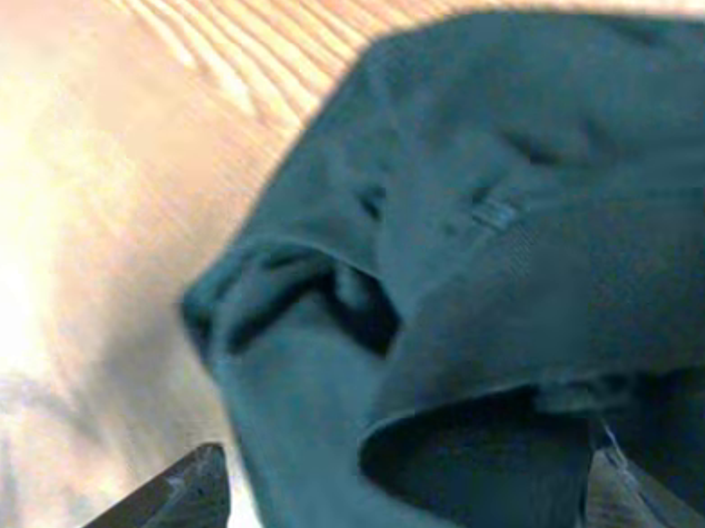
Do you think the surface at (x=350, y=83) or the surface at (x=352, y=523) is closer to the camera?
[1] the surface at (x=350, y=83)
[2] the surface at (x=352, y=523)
2
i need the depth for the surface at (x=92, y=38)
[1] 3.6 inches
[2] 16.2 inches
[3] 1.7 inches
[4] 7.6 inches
2
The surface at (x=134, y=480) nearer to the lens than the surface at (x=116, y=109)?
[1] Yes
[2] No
1
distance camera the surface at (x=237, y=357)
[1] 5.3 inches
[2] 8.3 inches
2
